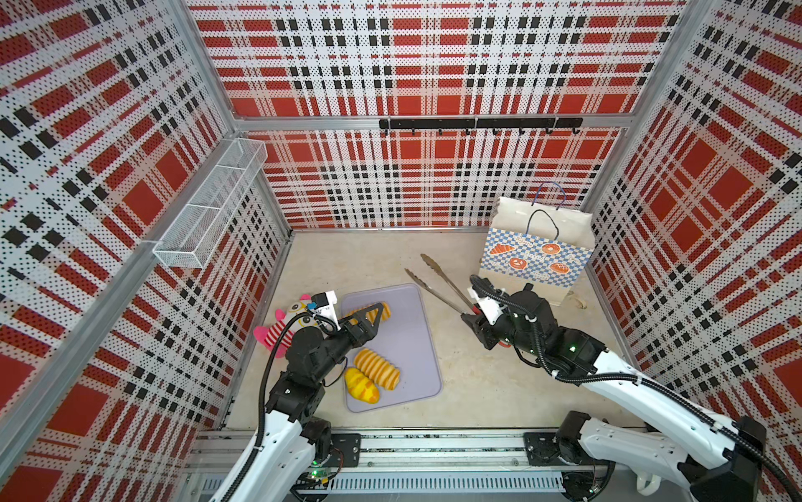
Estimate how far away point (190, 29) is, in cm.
72.3
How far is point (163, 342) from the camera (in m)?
0.677
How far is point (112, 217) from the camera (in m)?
0.569
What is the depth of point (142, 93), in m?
0.631
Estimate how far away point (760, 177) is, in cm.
60.0
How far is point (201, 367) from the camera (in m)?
0.794
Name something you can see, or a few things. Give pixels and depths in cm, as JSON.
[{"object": "aluminium base rail", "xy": [395, 465], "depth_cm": 73.9}, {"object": "white wire mesh basket", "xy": [190, 241], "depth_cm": 69.2}]
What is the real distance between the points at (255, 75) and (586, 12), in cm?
84.6
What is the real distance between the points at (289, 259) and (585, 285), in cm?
107.7
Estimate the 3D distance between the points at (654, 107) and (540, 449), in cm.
96.7
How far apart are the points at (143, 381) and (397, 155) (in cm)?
87.1
